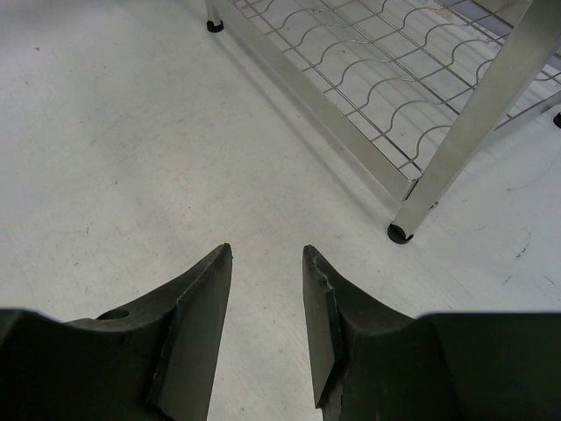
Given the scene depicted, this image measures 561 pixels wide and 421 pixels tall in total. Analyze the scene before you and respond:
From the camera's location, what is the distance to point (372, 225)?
1.080 feet

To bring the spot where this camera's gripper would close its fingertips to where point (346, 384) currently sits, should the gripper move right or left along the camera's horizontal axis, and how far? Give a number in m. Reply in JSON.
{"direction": "right", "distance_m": 0.018}

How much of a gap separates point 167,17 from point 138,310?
1.741 ft

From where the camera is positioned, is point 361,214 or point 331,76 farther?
point 331,76

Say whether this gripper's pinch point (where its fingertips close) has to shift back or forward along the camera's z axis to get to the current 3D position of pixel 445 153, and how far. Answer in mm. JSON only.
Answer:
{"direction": "forward", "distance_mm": 76}

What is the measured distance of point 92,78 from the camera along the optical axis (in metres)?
0.429

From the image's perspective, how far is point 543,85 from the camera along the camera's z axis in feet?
1.340

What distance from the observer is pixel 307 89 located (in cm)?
32.3

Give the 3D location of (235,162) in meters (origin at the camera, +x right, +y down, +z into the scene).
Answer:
(-0.048, -0.056, 0.365)

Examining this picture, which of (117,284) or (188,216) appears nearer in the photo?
(117,284)

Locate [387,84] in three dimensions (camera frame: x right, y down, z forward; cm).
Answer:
(13.1, -16.1, 42.1)

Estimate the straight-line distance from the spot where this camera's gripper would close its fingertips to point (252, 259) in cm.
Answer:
16.6

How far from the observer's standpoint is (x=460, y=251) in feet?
1.040

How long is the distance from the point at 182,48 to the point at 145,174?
8.12 inches

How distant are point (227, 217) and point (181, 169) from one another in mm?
77

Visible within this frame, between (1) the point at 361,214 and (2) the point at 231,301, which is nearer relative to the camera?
(2) the point at 231,301

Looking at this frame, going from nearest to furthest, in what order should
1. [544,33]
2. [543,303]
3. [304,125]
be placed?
[544,33], [543,303], [304,125]

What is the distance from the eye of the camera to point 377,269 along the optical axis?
1.011ft

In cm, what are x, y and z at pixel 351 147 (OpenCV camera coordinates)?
(6.3, -6.1, 31.0)

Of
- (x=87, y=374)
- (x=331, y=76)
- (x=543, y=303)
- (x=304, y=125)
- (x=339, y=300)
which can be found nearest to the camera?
(x=87, y=374)

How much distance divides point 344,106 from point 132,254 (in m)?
0.282

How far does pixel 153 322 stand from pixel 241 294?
23.5cm

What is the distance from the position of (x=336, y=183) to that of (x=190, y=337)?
11.35 inches

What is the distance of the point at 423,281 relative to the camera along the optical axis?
0.994ft

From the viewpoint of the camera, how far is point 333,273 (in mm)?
111

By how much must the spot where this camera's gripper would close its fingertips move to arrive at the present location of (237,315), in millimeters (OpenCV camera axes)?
(-30, 67, 139)

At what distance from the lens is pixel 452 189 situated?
1.150 feet
